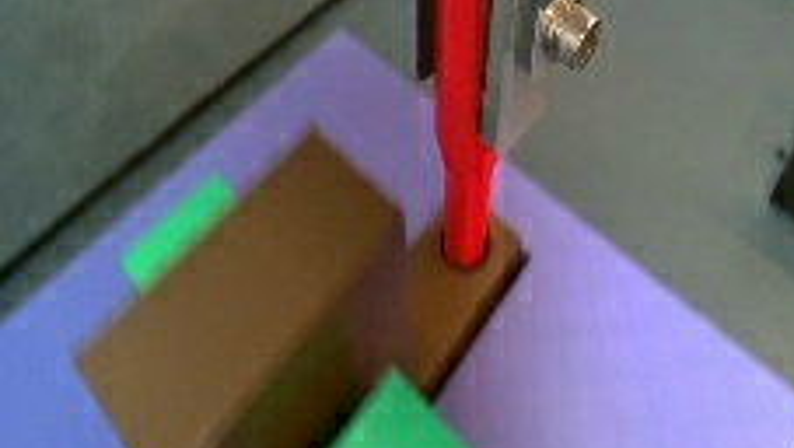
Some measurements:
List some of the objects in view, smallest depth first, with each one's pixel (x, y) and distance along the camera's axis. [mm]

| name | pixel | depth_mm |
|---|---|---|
| green block | [204, 208] | 149 |
| brown block | [449, 306] | 186 |

